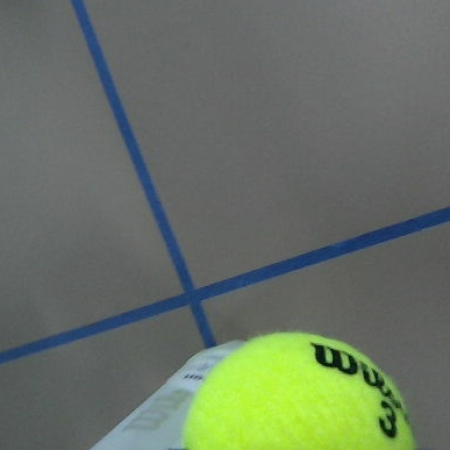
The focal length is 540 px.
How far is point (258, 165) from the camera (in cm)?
41.5
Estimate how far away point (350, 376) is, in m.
0.135
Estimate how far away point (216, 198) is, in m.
0.427
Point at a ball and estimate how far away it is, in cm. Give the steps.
Position in the image: (301, 398)
Edge pixels: (195, 397), (401, 397)
Size in the image = 401 − 195 = 206 px
True size ≈ 5.4 cm
Depth = focal length × true size ÷ size in the image = 540 × 5.4 ÷ 206 = 14.2 cm
